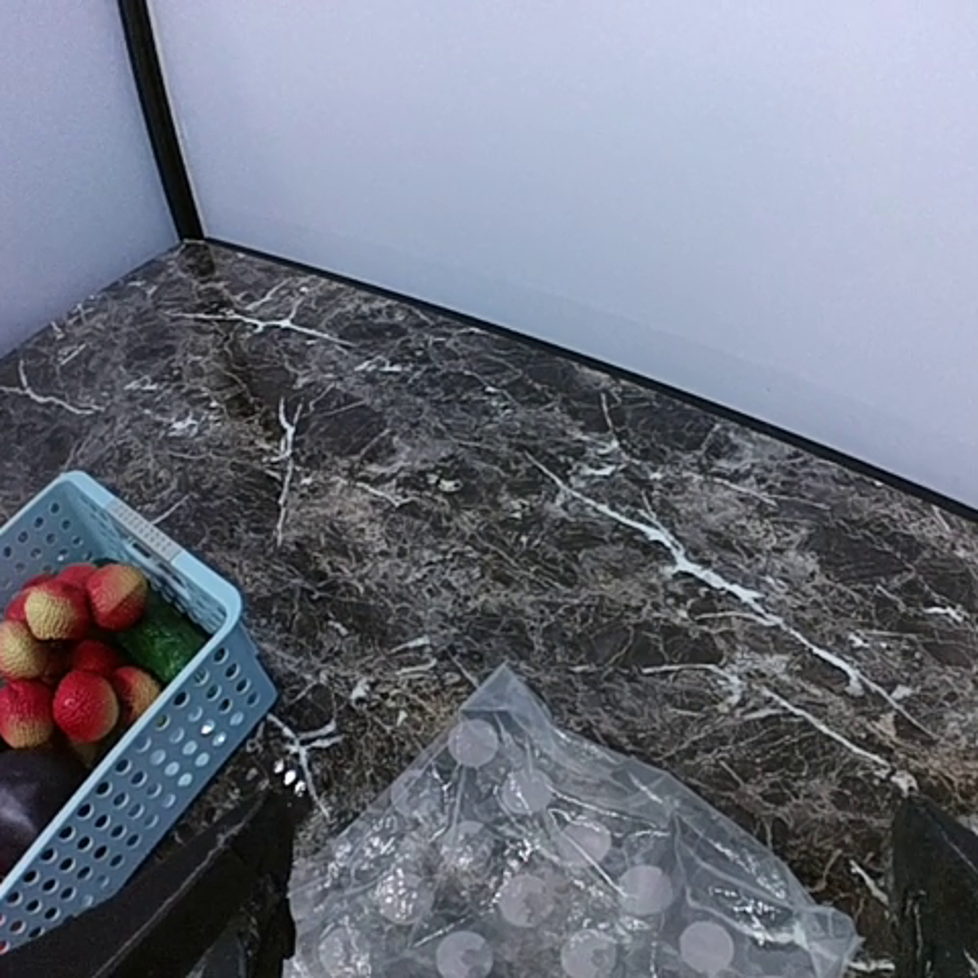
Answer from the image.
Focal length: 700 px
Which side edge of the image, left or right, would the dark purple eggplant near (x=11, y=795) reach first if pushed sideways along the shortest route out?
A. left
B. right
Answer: A. left
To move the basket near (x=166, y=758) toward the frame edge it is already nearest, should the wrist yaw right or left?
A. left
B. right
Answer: B. right
